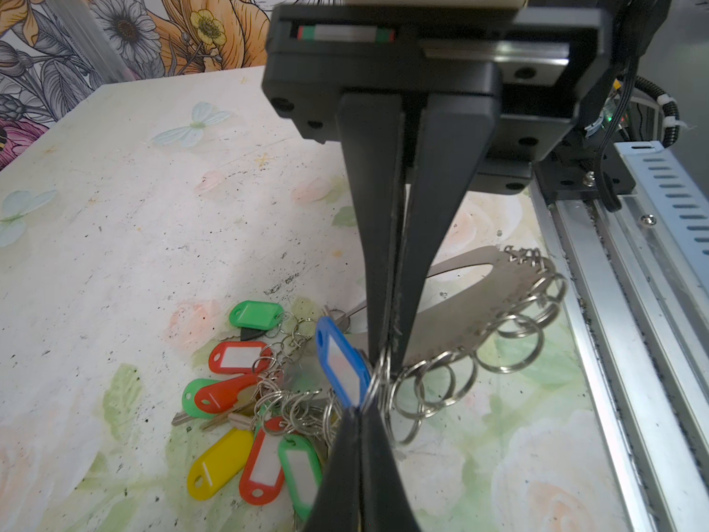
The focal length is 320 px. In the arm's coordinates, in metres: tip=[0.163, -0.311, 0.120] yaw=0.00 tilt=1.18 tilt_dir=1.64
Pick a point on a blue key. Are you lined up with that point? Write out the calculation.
Blue key: pixel (341, 359)
Going straight down, the gripper lands at: (394, 479)
Error right in the image ≈ -0.006 m
Error up in the image ≈ 0.019 m
Image right, in the arm's axes = (cos(yaw), sin(yaw)) = (cos(0.00), sin(0.00)) = (1.000, 0.000)
Image up, in the arm's axes = (-sin(yaw), cos(yaw)) = (0.000, 1.000)
Move = error right * image right + error up * image up = -0.006 * (1.000, 0.000) + 0.019 * (0.000, 1.000) = (-0.006, 0.019) m
Target = tip + move = (0.163, -0.311) + (-0.006, 0.019) = (0.157, -0.292) m
Distance to move = sqrt((-0.006)^2 + 0.019^2) = 0.01992 m
Lined up (within 0.02 m)? 0.01992 < 0.02, so yes
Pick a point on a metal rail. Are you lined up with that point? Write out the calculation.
Metal rail: pixel (655, 325)
Going straight down, the gripper lands at: (394, 479)
Error right in the image ≈ 0.176 m
Error up in the image ≈ 0.072 m
Image right, in the arm's axes = (cos(yaw), sin(yaw)) = (cos(0.00), sin(0.00)) = (1.000, 0.000)
Image up, in the arm's axes = (-sin(yaw), cos(yaw)) = (0.000, 1.000)
Move = error right * image right + error up * image up = 0.176 * (1.000, 0.000) + 0.072 * (0.000, 1.000) = (0.176, 0.072) m
Target = tip + move = (0.163, -0.311) + (0.176, 0.072) = (0.339, -0.239) m
Distance to move = sqrt(0.176^2 + 0.072^2) = 0.190 m
Lined up (within 0.02 m)? 0.190 >= 0.02, so no
